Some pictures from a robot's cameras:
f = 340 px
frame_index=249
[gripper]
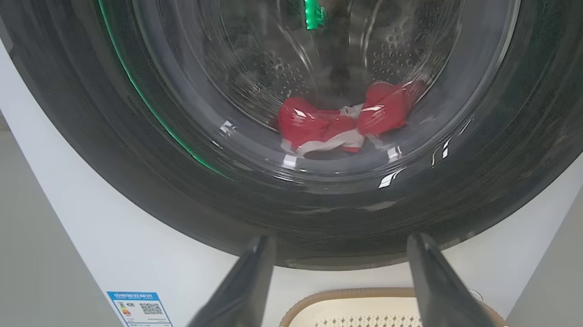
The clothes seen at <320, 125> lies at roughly 38 centimetres from the camera.
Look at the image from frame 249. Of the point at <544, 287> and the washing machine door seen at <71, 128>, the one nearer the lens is the washing machine door seen at <71, 128>.
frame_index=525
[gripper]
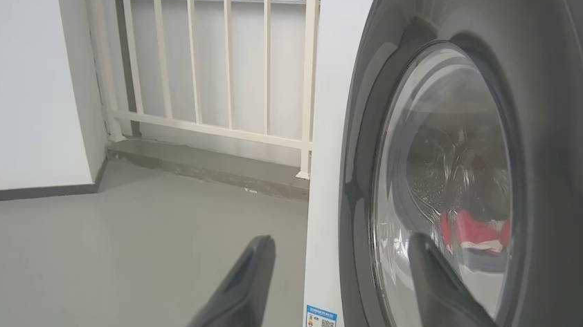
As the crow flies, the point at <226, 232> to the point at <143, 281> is 30 centimetres.
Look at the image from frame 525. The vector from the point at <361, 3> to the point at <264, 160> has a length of 119 centimetres.
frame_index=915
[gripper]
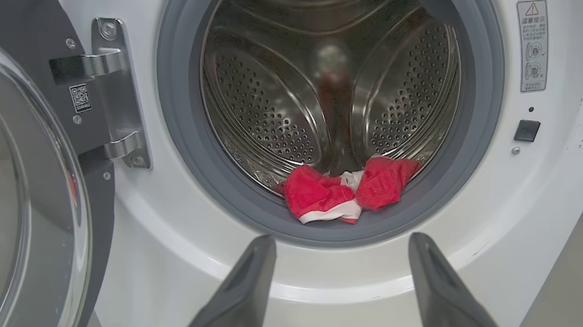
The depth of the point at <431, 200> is 36 centimetres.
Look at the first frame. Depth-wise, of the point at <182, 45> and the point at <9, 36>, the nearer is the point at <9, 36>.
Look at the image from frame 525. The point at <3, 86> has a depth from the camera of 135 centimetres.
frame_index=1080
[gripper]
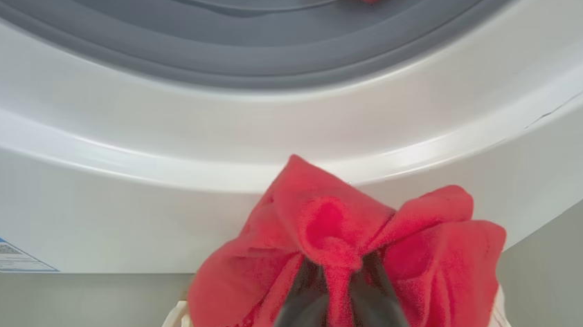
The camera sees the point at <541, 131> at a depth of 19 centimetres.
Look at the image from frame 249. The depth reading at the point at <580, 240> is 65 centimetres.
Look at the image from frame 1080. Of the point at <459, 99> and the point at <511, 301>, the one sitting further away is the point at <511, 301>.
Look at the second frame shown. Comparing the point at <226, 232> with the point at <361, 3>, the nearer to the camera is the point at <361, 3>.
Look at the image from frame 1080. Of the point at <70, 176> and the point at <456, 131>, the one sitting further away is the point at <70, 176>.
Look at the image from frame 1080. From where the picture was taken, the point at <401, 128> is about 22 centimetres away.
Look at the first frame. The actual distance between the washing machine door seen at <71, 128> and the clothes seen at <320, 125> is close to 23 centimetres.
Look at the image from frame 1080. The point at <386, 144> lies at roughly 23 centimetres from the camera.
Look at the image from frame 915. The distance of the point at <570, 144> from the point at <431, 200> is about 15 centimetres.
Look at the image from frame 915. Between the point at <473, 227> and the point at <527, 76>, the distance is 18 centimetres.
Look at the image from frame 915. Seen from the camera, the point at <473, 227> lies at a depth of 37 centimetres.
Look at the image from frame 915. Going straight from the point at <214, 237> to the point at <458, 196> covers 29 centimetres.
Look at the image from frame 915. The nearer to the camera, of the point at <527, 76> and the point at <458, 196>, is the point at <527, 76>.
